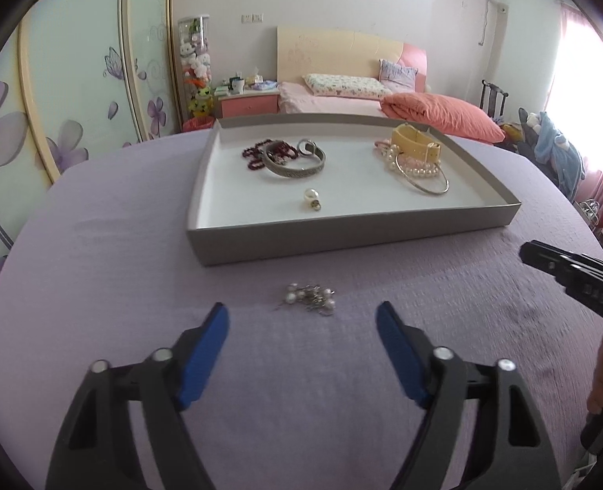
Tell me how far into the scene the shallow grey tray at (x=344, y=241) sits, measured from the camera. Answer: 163 mm.
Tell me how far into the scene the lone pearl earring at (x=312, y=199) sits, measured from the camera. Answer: 196 mm.
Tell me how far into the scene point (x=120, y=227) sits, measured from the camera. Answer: 180 mm.
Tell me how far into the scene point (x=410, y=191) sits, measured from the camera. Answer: 229 mm.
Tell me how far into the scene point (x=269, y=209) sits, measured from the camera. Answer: 198 mm.
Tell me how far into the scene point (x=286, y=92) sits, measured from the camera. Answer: 1516 mm.
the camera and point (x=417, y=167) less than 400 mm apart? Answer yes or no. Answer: Yes.
